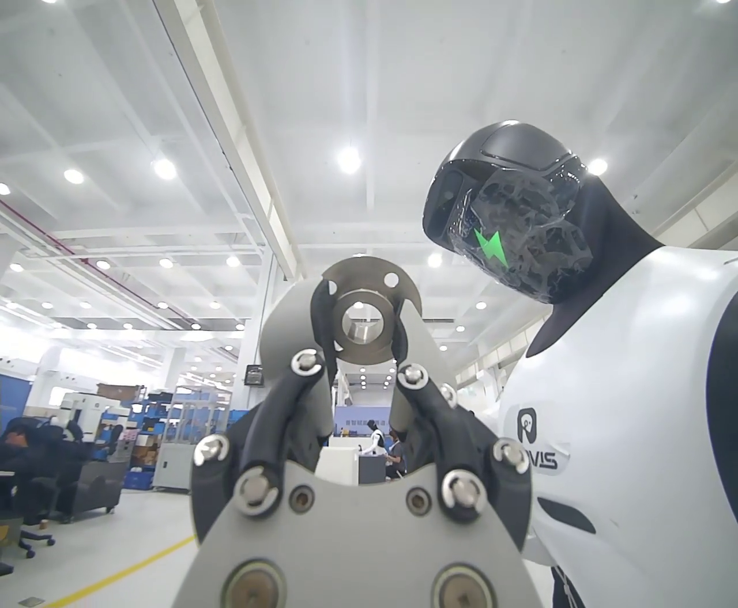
Q: At what distance from the camera does the surface at (x=318, y=255) appear?
[A] 30.7 feet
[B] 15.2 feet
A: [A] 30.7 feet
Q: What's nearer the camera in this picture, the surface at (x=124, y=557) or the surface at (x=356, y=61)?
[A] the surface at (x=124, y=557)
[B] the surface at (x=356, y=61)
A: [A] the surface at (x=124, y=557)
Q: What's the camera's distance to the surface at (x=88, y=58)?
[A] 28.5 feet
[B] 16.0 feet
[C] 9.0 feet
A: [B] 16.0 feet
Q: Would the surface at (x=80, y=455) be farther from the viewpoint than the surface at (x=530, y=432)?
[A] Yes
[B] No
A: [A] Yes
